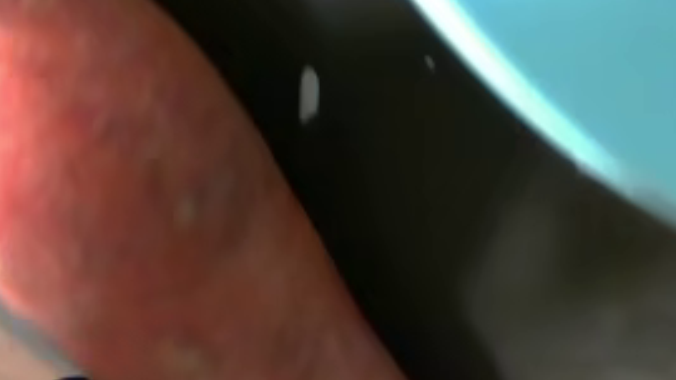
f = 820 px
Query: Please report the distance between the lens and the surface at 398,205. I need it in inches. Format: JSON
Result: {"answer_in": 4.3}
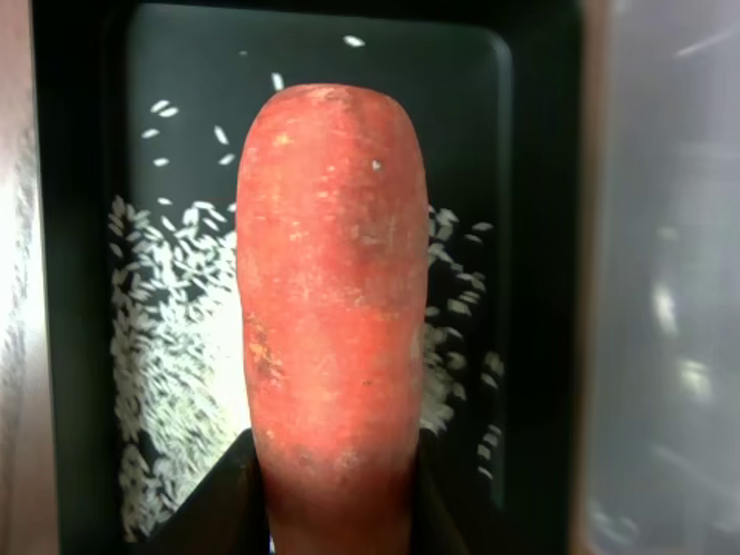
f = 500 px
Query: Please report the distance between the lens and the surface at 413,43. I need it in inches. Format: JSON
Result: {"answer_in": 8.3}
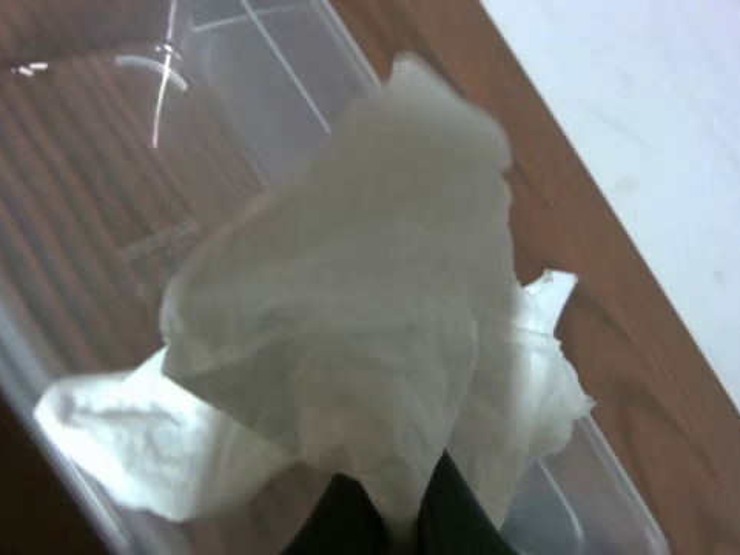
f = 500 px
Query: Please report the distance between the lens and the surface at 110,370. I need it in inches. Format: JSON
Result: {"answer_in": 7.8}
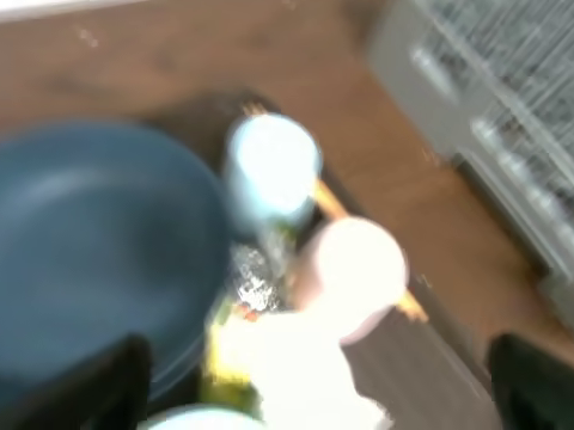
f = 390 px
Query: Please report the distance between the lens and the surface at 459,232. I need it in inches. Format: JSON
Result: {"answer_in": 14.4}
